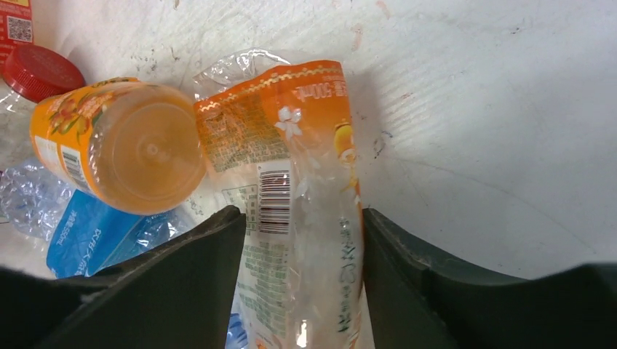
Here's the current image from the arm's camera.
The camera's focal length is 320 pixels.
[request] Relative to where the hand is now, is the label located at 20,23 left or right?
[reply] Left
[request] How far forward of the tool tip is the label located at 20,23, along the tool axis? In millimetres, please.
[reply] 129 mm
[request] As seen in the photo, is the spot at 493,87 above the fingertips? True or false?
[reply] True
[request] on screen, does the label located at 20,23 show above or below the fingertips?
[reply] Above
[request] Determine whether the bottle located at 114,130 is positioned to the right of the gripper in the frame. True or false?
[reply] False
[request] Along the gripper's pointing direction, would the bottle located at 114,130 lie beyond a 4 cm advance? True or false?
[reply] False
